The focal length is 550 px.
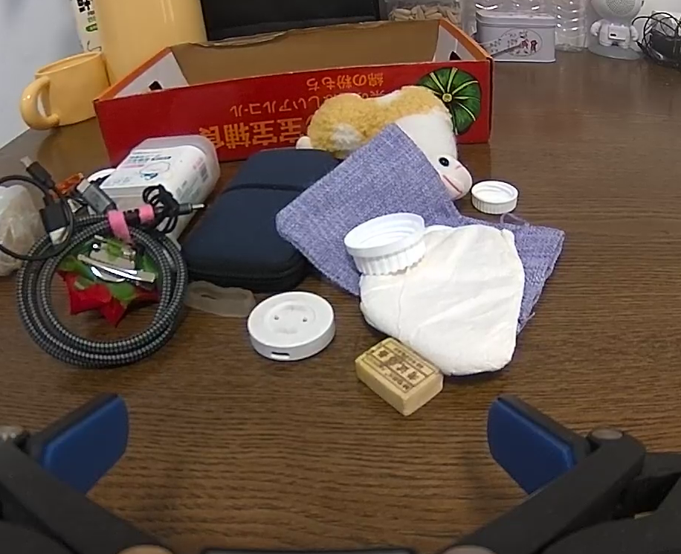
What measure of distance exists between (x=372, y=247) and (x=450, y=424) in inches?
3.79

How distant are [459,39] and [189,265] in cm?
36.9

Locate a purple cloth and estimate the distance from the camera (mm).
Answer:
(353, 208), 305 mm

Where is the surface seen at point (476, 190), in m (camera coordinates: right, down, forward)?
(0.088, -0.055, 0.348)

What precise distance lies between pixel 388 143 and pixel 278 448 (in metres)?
0.18

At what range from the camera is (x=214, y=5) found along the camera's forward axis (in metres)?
0.72

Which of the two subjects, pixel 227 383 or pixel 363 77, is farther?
pixel 363 77

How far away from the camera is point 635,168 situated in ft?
1.28

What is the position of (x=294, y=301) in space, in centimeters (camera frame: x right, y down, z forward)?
(-2.2, 1.2, 27.0)

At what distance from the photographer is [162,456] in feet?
0.69

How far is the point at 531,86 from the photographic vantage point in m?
0.58

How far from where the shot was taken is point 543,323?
0.839 feet

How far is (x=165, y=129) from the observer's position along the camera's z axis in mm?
431

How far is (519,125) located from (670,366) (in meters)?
0.32

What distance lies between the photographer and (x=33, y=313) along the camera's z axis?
0.25m

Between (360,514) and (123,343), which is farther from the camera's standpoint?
(123,343)

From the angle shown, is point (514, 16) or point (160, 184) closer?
point (160, 184)

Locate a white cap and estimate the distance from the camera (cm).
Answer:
[384, 243], 27.0 cm

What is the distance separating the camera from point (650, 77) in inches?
24.32
